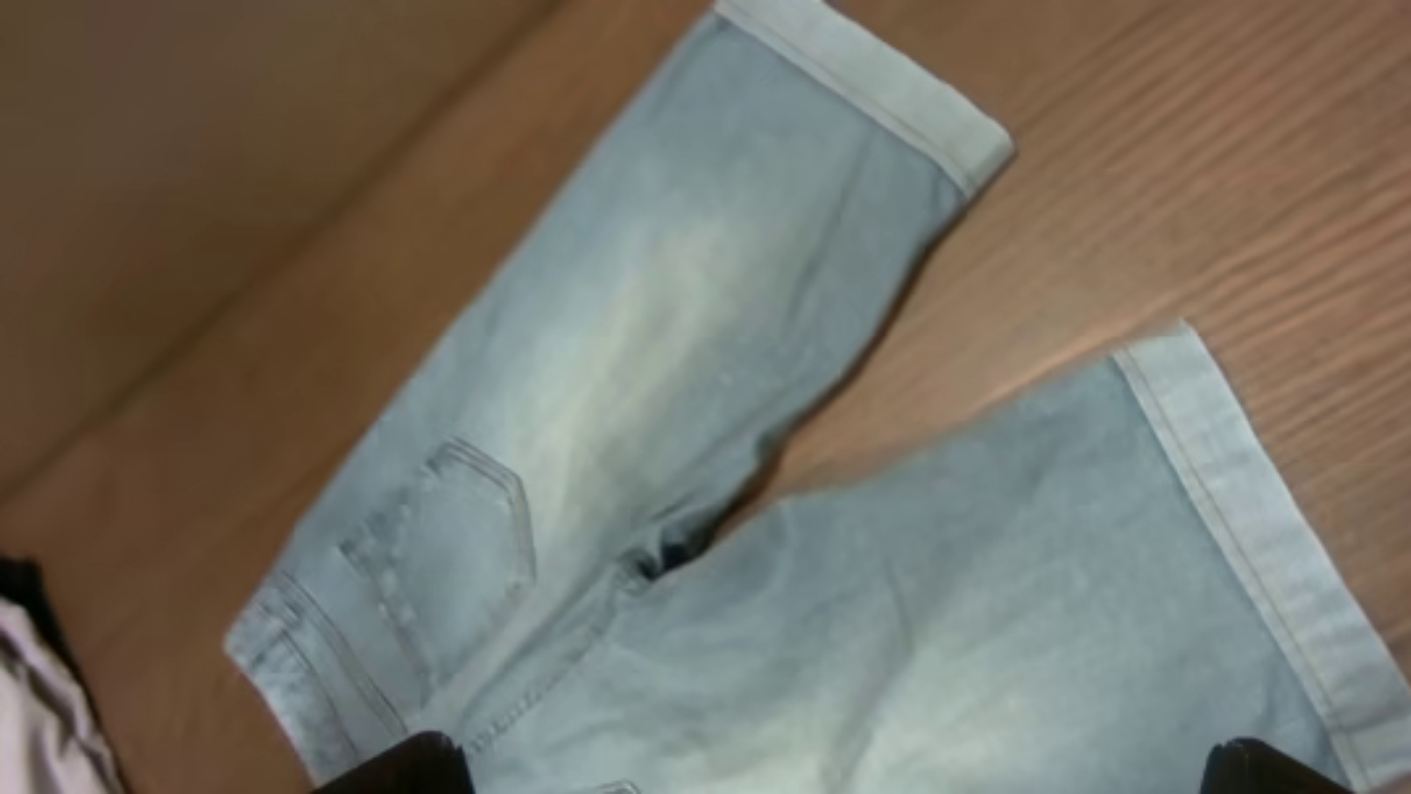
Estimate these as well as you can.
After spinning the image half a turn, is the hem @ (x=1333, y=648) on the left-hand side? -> yes
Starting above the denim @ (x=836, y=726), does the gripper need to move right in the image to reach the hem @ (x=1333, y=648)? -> yes
